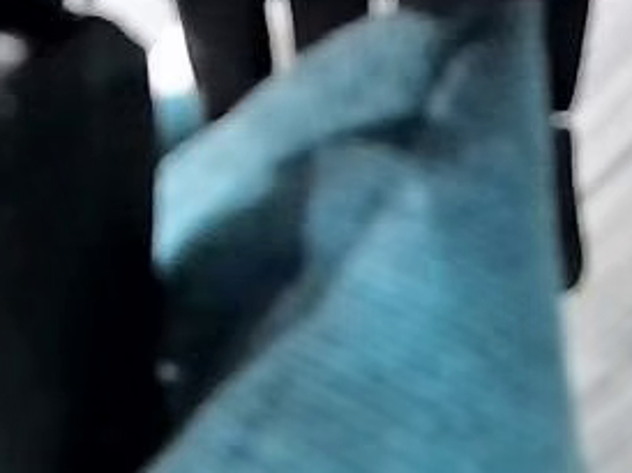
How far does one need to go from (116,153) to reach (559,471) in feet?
0.200

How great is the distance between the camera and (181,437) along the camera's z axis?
3.02 inches

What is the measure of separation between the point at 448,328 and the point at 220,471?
2.7cm

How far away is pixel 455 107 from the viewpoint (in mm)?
85

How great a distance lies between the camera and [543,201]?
0.283 feet

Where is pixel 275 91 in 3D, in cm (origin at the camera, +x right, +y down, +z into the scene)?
(-0.6, -2.1, 9.9)

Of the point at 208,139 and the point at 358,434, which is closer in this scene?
the point at 358,434

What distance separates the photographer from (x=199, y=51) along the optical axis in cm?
11.5

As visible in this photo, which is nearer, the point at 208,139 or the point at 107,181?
the point at 107,181

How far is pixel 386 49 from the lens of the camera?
0.090 metres

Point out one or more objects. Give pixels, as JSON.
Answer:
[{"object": "cloth", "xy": [372, 319]}]

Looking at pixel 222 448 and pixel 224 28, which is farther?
pixel 224 28

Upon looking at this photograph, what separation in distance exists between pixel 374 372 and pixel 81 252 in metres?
0.031

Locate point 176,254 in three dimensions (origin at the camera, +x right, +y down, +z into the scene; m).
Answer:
(-0.016, 0.002, 0.087)

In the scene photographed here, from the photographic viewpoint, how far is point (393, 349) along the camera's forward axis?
0.076 m

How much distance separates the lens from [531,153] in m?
0.085

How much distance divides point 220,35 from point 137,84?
0.042 meters

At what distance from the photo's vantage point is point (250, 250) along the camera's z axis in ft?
0.276
